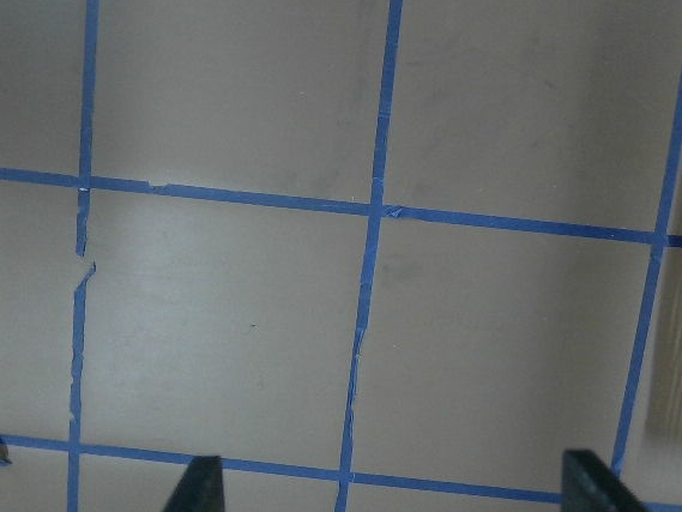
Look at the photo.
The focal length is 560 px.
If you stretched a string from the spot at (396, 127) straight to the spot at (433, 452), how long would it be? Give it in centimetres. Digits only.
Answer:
28.4
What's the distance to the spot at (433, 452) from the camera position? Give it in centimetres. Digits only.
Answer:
49.2
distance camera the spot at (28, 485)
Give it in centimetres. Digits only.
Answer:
50.9
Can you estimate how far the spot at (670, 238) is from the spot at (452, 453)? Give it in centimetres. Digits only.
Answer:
26.1
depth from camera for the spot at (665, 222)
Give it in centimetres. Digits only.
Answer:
45.8
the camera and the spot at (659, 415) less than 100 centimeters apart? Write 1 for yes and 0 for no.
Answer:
1
